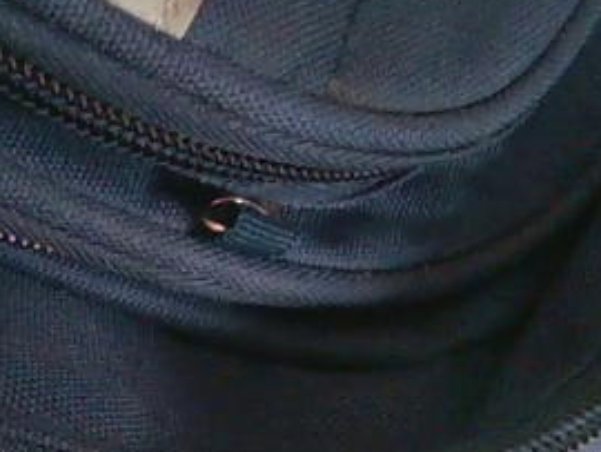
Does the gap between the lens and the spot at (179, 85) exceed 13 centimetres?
No.
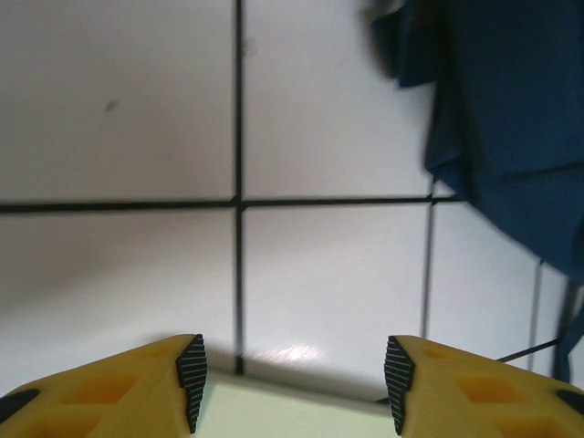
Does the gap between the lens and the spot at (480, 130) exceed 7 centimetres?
Yes.
